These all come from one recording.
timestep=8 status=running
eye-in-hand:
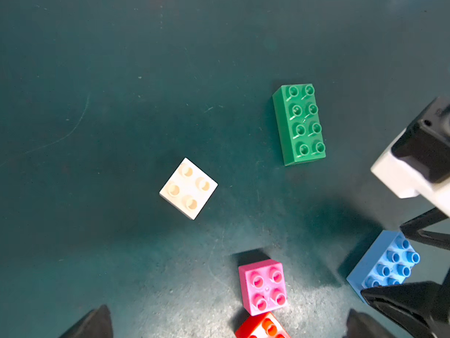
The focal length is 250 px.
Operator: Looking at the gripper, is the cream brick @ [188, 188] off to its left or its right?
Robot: left
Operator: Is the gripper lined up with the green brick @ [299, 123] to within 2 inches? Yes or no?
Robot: no
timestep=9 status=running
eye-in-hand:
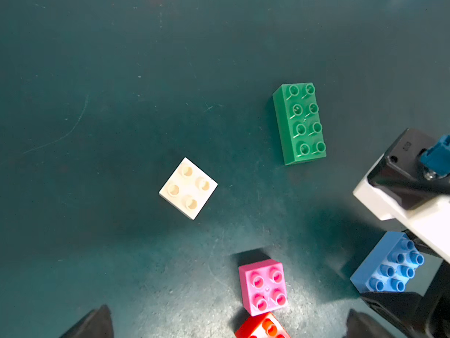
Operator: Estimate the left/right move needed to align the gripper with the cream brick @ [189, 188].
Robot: left 1.2 inches
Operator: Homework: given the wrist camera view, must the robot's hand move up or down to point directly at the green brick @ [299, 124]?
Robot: up
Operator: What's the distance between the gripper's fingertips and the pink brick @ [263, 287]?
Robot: 3.9 inches
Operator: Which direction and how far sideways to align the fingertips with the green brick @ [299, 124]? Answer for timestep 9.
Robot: right 2.3 inches
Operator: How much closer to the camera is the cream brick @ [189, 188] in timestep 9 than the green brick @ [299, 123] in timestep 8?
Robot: 1.1 inches
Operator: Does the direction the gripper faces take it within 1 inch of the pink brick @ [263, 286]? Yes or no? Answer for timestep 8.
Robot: no
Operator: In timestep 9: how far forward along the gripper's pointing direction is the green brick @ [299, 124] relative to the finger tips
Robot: 5.7 inches
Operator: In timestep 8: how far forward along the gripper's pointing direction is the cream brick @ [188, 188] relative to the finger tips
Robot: 4.1 inches
